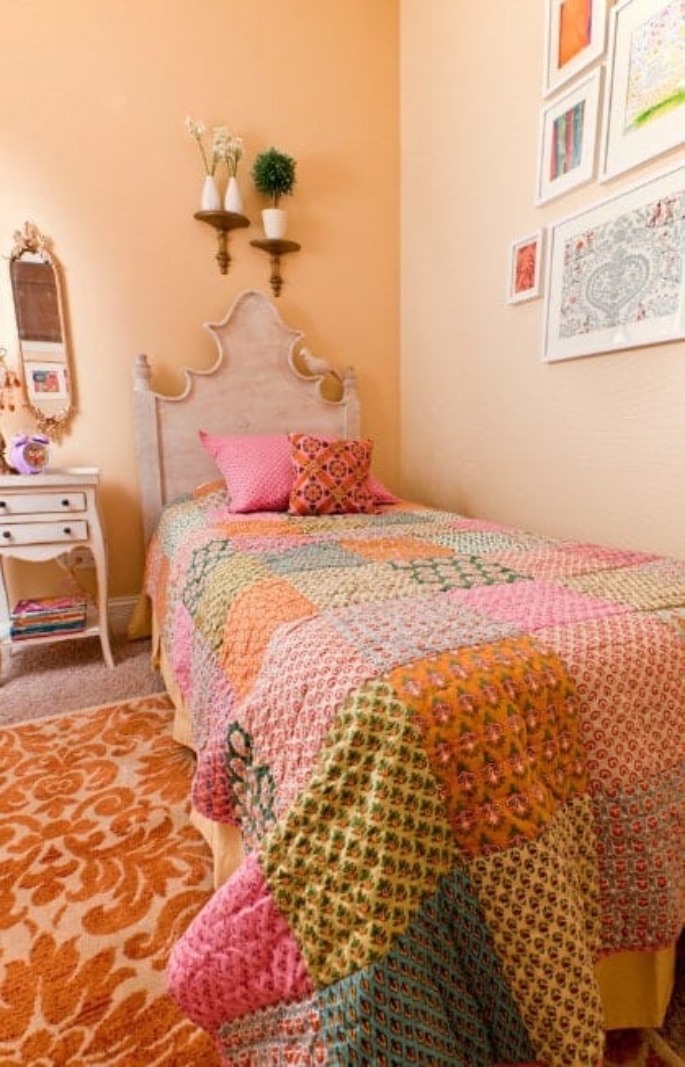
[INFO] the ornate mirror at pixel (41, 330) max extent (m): 0.86
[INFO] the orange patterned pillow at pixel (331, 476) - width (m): 0.37
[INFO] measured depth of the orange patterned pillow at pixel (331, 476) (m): 2.32
